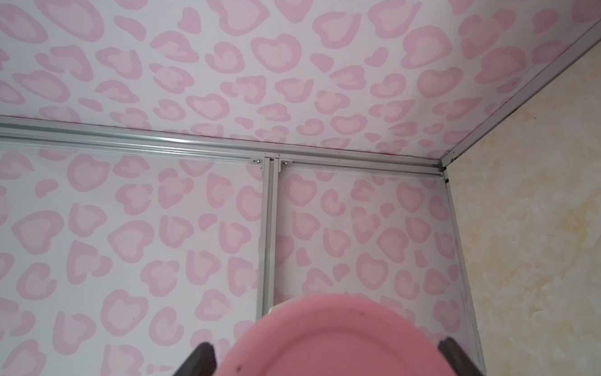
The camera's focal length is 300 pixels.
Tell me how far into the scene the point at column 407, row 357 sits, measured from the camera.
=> 71 mm
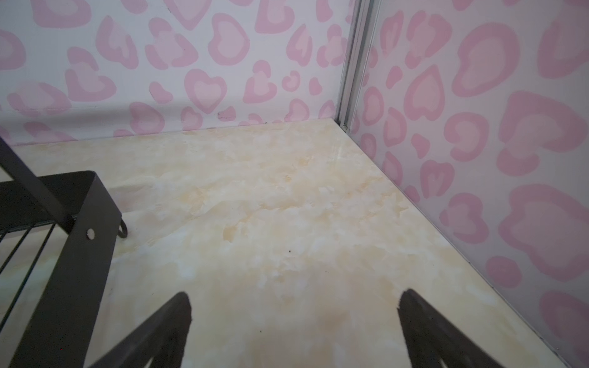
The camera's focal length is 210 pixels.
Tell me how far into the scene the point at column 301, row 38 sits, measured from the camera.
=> 393 mm
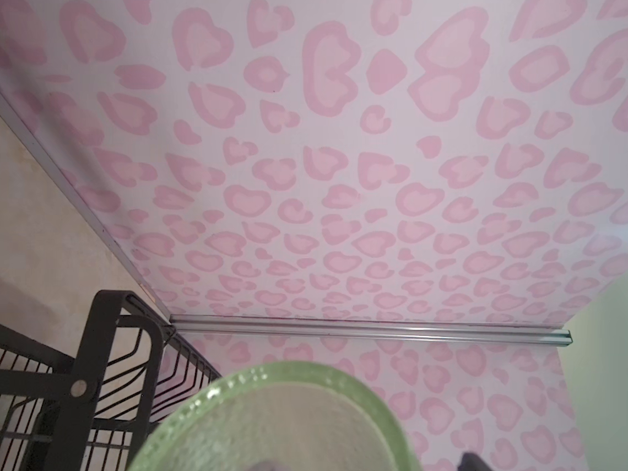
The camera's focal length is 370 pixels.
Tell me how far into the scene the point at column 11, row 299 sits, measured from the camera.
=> 426 mm
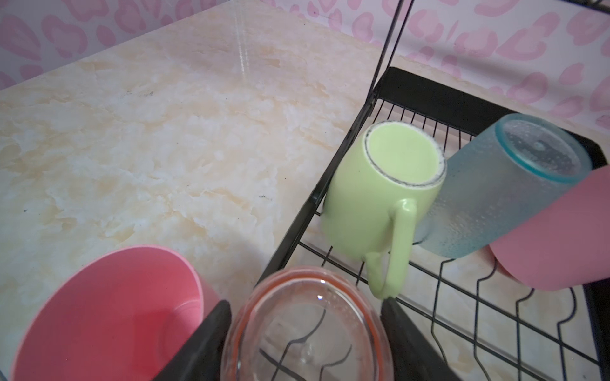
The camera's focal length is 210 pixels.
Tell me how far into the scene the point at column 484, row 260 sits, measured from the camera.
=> 246 mm
